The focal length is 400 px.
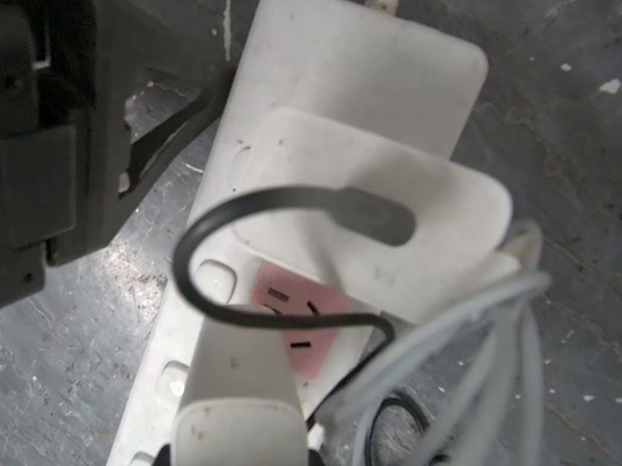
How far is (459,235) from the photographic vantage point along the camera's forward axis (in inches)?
3.32

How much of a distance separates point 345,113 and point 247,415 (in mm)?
102

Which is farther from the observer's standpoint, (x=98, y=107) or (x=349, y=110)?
(x=349, y=110)

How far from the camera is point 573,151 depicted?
6.64 inches

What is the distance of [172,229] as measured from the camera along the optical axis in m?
0.176

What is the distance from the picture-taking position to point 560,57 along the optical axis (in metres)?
0.165

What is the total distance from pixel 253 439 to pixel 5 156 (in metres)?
0.067

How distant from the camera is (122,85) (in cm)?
8.9

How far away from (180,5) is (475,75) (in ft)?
0.394

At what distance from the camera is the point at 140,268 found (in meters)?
0.179

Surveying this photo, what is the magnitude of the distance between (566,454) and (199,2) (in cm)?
23.3

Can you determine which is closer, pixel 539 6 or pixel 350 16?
pixel 350 16

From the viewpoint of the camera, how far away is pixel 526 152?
16.9 centimetres

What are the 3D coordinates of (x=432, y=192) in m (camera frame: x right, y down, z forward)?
(0.023, -0.007, 0.085)

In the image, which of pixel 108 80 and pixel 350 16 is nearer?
pixel 108 80

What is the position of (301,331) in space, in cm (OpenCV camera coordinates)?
(-0.5, 3.4, 14.8)

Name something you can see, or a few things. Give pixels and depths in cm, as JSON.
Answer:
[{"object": "pink socket", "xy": [316, 345], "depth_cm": 14.8}, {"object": "white plug", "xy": [233, 424], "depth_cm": 7.1}, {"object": "white adapter block", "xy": [447, 202], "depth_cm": 8.4}, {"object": "strip", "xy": [352, 60], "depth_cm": 14.0}]

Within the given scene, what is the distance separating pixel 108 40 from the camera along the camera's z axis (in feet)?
0.260
